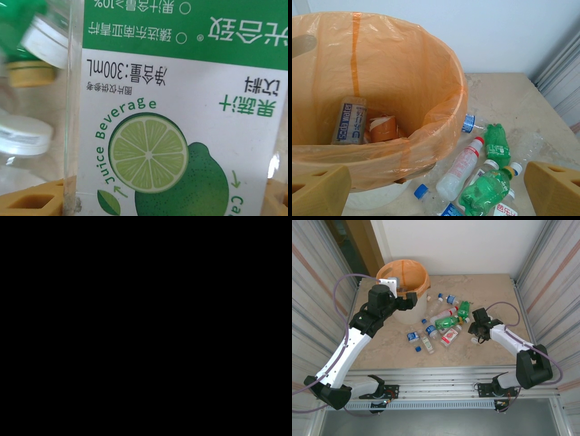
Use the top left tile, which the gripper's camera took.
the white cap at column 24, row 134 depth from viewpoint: 13.9 centimeters
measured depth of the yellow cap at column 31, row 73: 15.0 centimeters
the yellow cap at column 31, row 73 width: 1.9 centimeters
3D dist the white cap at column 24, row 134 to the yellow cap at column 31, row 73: 4.6 centimeters
